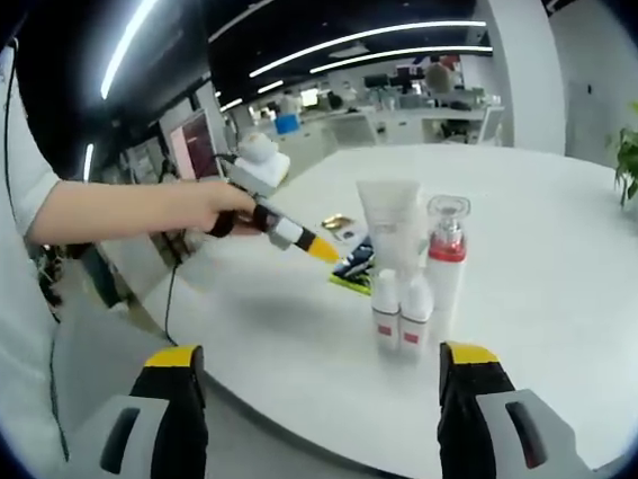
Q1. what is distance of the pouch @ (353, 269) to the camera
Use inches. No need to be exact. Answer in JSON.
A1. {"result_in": 16}

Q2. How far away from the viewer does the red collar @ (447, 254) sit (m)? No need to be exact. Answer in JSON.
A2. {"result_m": 0.19}

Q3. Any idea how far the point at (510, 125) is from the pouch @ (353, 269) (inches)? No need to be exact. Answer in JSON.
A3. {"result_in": 110}

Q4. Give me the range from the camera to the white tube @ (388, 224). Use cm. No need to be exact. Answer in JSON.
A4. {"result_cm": 22}

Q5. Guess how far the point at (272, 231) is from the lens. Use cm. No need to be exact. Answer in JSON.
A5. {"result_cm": 31}

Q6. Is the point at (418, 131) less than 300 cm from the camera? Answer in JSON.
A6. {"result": true}

